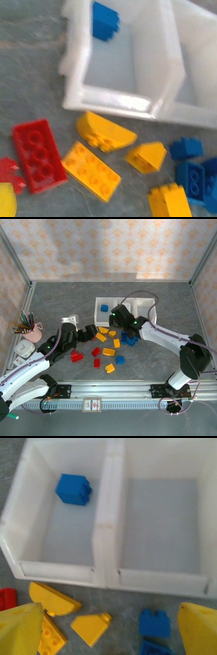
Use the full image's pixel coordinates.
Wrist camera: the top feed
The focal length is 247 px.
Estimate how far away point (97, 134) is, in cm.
26.1
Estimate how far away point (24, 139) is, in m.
0.230
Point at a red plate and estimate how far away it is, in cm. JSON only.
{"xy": [39, 156], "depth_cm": 23.1}
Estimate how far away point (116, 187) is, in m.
0.278
